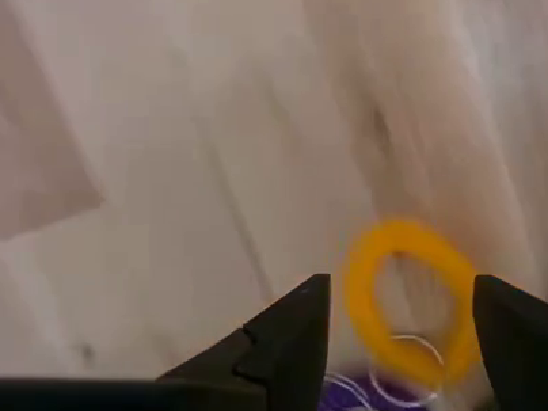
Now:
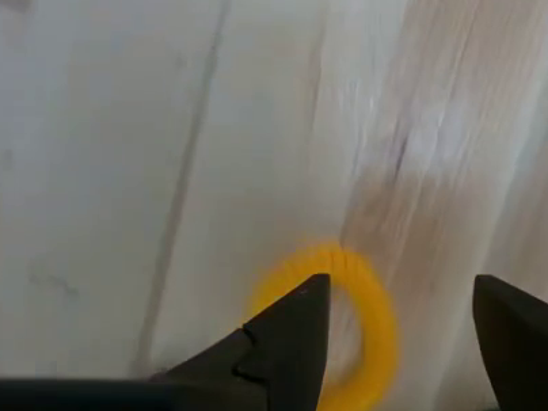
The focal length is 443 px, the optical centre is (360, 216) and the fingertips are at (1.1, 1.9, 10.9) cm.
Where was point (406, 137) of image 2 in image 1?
[378, 109]
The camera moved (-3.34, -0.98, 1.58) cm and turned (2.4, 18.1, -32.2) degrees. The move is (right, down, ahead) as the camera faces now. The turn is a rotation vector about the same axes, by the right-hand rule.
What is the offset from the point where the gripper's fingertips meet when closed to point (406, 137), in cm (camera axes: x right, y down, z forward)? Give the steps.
Same point in image 1: (378, 109)
Lens distortion: small
Without the rotation = (378, 109) rotated by (-2.4, -18.1, 32.2) degrees = (294, 114)
Parallax in x = 294 - 406 = -112 px
Pixels from centre = 294 - 360 = -66 px
Depth = (focal length × move right - pixels from centre × move ahead) / parallax = (443 × (-3.34) - (-66) × 1.58) / (-112) = (-1479.62 - (-104.28)) / (-112) = -1375.34 / (-112) = 12.3 cm
Right of the camera = (x - centre x) × depth / focal length = (406 - 360) × 12.3 / 443 = 1.3 cm
Down from the camera = (y - centre y) × depth / focal length = (137 - 216) × 12.3 / 443 = -2.2 cm
From the fingertips = (right, down, depth) - fingertips = (1.3, -2.2, 12.3) - (1.1, 1.9, 10.9) = (0.2, -4.1, 1.4) cm
Between the fingers? no
